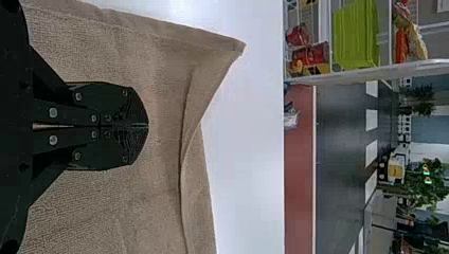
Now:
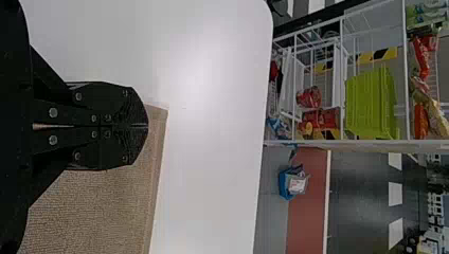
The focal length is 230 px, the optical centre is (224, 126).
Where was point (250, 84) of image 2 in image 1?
[269, 27]
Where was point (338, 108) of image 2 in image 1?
[326, 43]
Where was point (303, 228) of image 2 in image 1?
[295, 158]
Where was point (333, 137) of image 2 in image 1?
[319, 72]
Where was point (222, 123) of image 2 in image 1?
[254, 64]
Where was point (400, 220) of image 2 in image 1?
[375, 142]
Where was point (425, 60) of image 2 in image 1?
out of view
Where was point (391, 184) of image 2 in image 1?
[368, 111]
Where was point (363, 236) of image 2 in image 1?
[345, 159]
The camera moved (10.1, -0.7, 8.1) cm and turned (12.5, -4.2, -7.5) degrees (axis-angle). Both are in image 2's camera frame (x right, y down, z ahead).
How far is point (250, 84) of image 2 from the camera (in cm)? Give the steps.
Same point in image 1: (269, 27)
Lens distortion: small
With the camera's turn undone = (269, 27) rotated by (-12.5, 4.2, 7.5) degrees = (292, 88)
Disparity in x = 292 - 250 = 42 px
Pixels from centre = 292 - 224 = 68 px
Depth = (focal length * move right - pixels from centre * move ahead) / disparity = (230 * 10.1 - 68 * 8.1) / 42 = (2323 - 550.8) / 42 = 1772.2 / 42 = 42.2 cm
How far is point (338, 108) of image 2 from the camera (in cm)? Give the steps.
Same point in image 1: (326, 43)
Lens distortion: small
With the camera's turn undone = (326, 43) rotated by (-12.5, 4.2, 7.5) degrees = (348, 109)
Disparity in x = 348 - 338 = 10 px
Pixels from centre = 348 - 224 = 124 px
Depth = (focal length * move right - pixels from centre * move ahead) / disparity = (230 * 10.1 - 124 * 8.1) / 10 = (2323 - 1004.4) / 10 = 1318.6 / 10 = 131.9 cm
